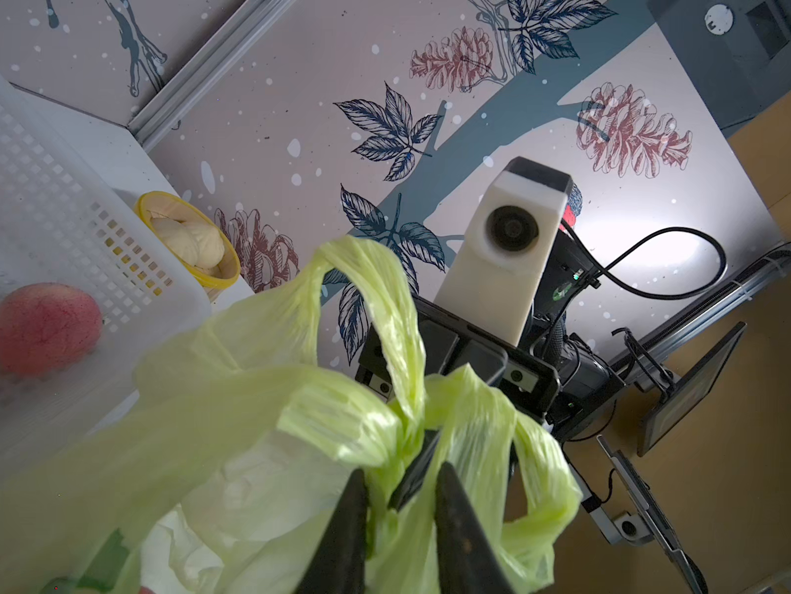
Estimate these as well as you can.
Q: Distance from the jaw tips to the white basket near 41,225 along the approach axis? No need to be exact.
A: 10 in
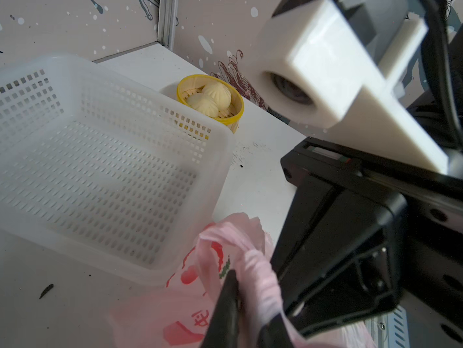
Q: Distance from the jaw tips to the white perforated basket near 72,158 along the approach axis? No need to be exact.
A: 10 in
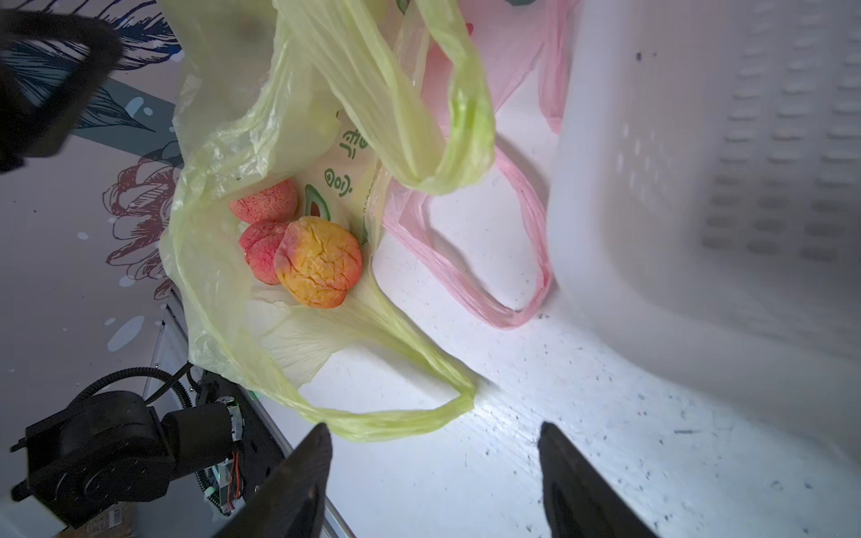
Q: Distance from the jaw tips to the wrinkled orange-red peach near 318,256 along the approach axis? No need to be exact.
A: 6 in
